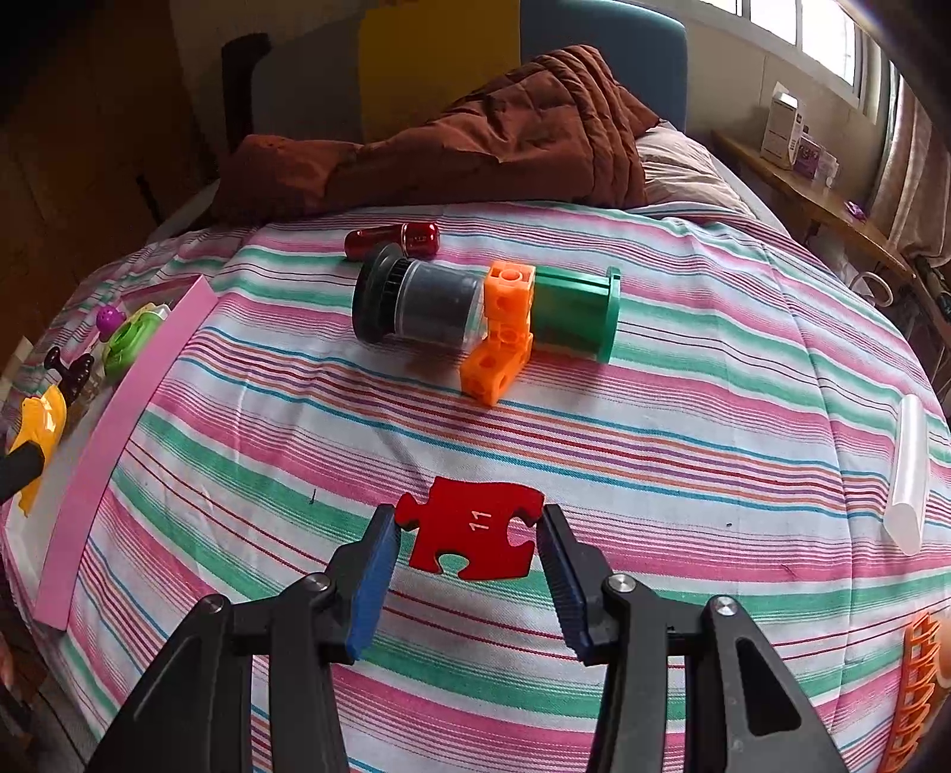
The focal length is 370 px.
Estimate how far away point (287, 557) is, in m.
0.139
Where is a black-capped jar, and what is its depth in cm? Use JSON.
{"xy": [416, 302], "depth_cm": 16.7}
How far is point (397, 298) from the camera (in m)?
0.166
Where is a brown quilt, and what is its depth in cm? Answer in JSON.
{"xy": [476, 142], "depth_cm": 27.8}
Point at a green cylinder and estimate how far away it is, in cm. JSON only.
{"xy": [574, 311], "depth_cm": 18.4}
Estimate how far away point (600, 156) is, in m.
0.277
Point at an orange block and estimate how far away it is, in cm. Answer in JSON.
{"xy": [503, 332], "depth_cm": 16.5}
